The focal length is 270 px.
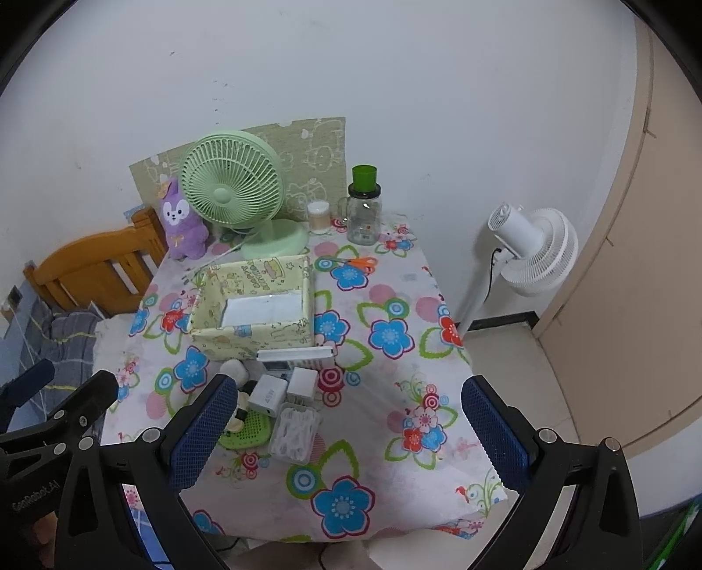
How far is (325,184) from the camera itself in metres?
0.658

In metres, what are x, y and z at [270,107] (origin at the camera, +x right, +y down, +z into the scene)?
(-0.180, -0.440, 0.480)

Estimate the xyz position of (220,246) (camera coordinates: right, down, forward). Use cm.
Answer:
(-35.1, -14.8, 66.6)

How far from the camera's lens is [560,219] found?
0.565 m

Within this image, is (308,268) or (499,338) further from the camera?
(499,338)

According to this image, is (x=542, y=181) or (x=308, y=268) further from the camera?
(x=542, y=181)

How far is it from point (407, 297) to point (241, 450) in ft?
1.346

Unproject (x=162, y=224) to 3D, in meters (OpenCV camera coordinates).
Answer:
(-0.560, -0.228, 0.650)

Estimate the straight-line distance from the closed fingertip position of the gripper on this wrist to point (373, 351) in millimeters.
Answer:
328

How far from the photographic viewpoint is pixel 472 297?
1083 mm

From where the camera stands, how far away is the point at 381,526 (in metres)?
0.265

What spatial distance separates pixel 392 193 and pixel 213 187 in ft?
1.553

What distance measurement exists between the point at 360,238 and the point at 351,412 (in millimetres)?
396

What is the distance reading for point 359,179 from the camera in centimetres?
52.1

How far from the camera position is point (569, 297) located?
97.7 centimetres

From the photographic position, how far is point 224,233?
2.312 feet

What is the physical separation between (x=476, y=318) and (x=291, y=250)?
1045 millimetres

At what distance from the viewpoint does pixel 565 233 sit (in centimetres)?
53.6

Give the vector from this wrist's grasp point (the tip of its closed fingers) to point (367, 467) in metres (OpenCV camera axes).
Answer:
(0.025, 0.196, 0.196)

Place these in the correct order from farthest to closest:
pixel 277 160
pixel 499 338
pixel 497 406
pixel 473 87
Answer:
pixel 499 338 > pixel 473 87 > pixel 277 160 > pixel 497 406

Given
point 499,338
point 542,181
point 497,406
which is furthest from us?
point 499,338

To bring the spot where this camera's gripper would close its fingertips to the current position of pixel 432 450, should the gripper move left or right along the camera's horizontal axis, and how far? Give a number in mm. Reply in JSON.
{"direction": "right", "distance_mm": 120}

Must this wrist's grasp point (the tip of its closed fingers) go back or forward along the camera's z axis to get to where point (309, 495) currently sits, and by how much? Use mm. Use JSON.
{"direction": "forward", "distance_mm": 169}

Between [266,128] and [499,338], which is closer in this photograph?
[266,128]

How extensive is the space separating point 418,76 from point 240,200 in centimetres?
49.2

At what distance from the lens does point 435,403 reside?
384 millimetres

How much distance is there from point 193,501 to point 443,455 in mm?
384
